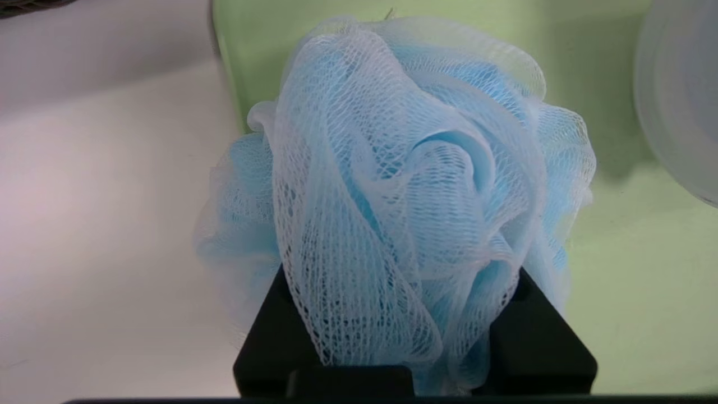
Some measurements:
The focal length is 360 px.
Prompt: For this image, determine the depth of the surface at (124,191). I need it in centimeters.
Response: That's 18.3cm.

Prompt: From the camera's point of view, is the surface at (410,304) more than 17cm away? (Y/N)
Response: N

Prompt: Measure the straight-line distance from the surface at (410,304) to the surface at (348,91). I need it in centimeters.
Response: Estimated: 6.6cm.

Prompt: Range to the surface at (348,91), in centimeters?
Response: I'd estimate 11.2cm.

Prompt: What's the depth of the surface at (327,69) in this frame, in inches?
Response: Around 4.5in.

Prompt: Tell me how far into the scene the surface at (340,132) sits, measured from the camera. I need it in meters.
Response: Around 0.108m.

